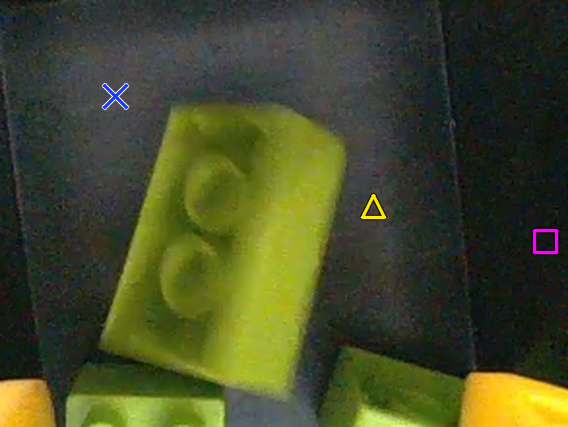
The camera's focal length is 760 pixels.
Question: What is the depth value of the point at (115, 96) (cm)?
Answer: 16.5

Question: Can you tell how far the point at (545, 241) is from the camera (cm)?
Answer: 13.5

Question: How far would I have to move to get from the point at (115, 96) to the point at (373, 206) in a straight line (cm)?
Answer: 6.2

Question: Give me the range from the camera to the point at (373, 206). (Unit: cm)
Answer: 17.3

